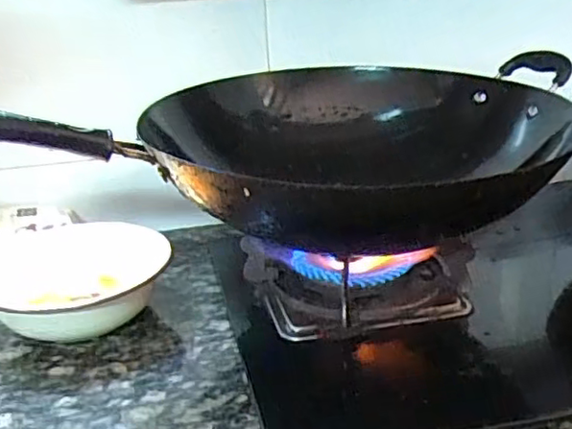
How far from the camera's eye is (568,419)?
0.470 meters

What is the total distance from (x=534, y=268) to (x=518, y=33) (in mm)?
362

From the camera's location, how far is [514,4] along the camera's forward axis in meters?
0.870

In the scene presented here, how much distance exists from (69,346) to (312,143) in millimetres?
319

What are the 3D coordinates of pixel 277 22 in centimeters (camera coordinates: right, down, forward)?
(-1.1, -24.6, 81.6)

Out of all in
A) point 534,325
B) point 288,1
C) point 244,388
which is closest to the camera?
point 244,388

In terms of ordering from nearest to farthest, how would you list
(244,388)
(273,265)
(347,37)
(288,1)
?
1. (244,388)
2. (273,265)
3. (288,1)
4. (347,37)

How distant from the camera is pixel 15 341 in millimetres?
599

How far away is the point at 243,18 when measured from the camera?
79.7 cm

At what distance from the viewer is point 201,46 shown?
0.836 m

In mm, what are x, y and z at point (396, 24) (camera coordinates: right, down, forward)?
(148, -255, 858)

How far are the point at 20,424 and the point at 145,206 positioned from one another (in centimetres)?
37.9

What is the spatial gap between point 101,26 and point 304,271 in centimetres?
41.5

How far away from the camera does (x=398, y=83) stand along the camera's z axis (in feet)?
2.567

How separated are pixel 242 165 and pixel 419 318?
0.238 meters

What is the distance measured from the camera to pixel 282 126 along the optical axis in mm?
675

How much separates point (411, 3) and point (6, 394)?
2.159ft

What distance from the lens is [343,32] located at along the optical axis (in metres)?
0.848

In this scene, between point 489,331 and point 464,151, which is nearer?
point 464,151

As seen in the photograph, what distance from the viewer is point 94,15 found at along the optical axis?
0.775m

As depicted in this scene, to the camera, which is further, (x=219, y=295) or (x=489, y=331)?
(x=489, y=331)

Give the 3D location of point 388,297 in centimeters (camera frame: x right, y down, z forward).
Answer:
(9.8, 8.0, 60.9)

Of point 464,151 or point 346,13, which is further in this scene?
point 346,13
